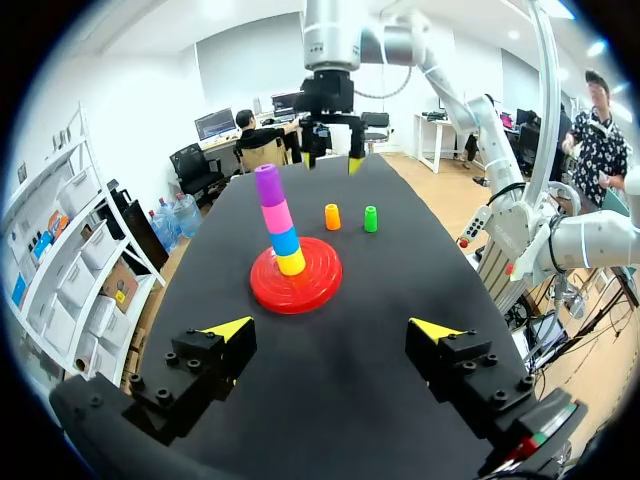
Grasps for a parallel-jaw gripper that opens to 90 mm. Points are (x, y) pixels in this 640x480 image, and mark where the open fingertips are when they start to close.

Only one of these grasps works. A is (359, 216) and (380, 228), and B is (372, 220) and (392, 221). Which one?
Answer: A

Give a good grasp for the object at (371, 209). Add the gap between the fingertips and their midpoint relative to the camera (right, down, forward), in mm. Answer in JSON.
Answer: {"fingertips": [[360, 221], [381, 221]], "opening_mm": 46, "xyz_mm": [90, -50, 456]}

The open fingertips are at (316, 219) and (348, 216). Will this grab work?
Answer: Yes

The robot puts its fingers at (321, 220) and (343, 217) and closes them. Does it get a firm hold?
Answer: Yes

